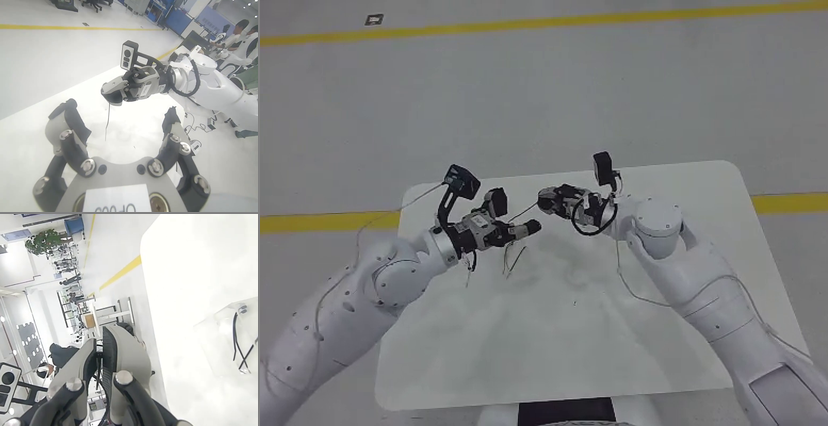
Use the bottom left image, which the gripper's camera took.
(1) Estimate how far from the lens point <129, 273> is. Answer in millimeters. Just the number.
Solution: 2617
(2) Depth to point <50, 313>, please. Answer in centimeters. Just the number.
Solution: 663.2
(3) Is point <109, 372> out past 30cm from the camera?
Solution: Nope
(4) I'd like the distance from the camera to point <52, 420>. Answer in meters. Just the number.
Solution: 0.061
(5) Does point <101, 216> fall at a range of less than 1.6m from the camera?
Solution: Nope
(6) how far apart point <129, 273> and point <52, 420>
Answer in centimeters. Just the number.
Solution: 265.1
